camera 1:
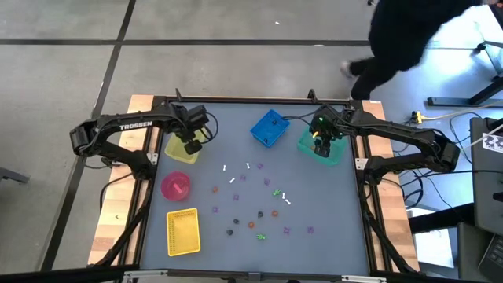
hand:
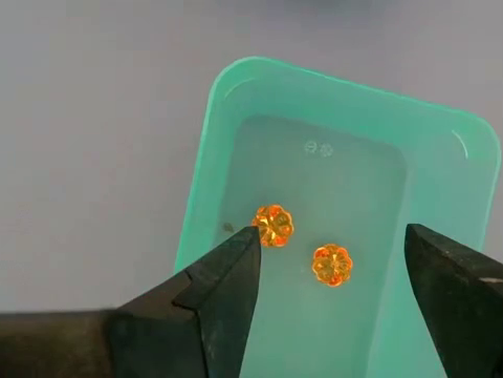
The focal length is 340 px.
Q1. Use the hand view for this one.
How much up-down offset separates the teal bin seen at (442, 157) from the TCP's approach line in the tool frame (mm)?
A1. up by 7 mm

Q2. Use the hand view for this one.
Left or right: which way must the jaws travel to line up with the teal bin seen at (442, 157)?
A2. right

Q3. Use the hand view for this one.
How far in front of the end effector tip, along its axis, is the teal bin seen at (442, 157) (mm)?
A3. 82 mm

